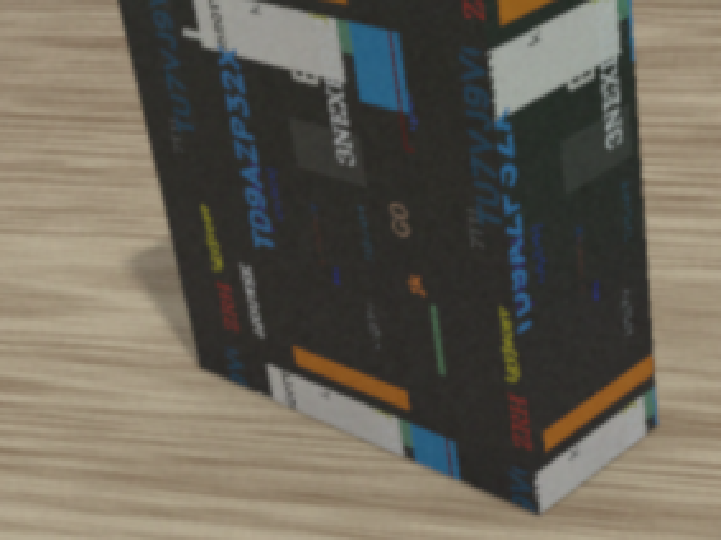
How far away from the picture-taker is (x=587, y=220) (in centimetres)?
31.5

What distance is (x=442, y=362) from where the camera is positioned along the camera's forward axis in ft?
1.081

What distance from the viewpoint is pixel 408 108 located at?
1.002 feet

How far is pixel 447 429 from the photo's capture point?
1.107 feet

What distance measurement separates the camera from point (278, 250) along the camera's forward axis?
0.353 m

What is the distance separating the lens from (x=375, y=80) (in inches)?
12.16

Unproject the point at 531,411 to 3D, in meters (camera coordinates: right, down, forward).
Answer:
(0.031, 0.026, 0.318)

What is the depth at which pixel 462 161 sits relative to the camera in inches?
11.85

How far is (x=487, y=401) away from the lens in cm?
32.4

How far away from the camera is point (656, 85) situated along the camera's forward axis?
20.01 inches
